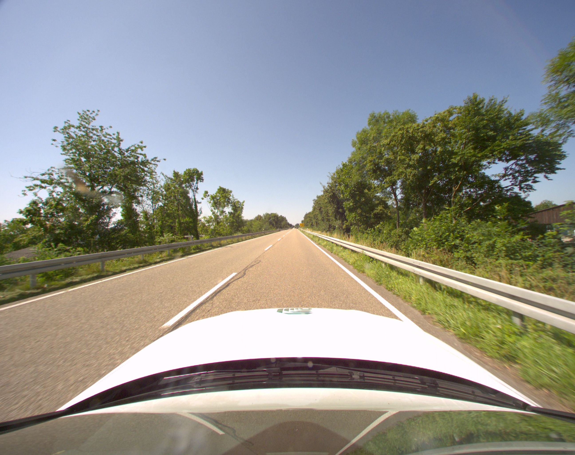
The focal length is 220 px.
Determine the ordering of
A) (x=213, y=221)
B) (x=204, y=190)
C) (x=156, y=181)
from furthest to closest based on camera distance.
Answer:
(x=213, y=221), (x=204, y=190), (x=156, y=181)

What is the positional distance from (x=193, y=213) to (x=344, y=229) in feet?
77.0

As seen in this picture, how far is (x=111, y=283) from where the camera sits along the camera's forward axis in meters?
6.35

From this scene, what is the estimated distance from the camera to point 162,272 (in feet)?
26.0

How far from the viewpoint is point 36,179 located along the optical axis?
12.0 m

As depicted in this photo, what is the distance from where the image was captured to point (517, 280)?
4.86 metres

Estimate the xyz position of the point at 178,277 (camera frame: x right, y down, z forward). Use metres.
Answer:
(-3.58, 1.62, 6.84)

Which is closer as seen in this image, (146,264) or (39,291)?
(39,291)

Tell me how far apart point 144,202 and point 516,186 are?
2881cm

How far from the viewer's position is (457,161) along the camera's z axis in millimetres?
9859

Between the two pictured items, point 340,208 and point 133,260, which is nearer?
point 133,260

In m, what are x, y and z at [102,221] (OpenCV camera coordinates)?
(-12.36, -0.29, 14.04)

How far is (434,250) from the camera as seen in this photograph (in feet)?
22.1

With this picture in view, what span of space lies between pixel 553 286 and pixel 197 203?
36.5 metres

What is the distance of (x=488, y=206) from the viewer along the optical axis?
12.8m

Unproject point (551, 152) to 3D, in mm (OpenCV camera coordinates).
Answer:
(10654, -3000, 8828)

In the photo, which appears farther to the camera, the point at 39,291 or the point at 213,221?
the point at 213,221

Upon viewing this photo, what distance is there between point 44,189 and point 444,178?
75.5 feet

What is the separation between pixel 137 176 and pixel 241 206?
1567 inches

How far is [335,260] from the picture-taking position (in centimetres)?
987

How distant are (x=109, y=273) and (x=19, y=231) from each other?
3415 inches

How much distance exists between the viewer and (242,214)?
5523 cm

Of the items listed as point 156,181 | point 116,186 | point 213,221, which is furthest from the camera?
point 213,221
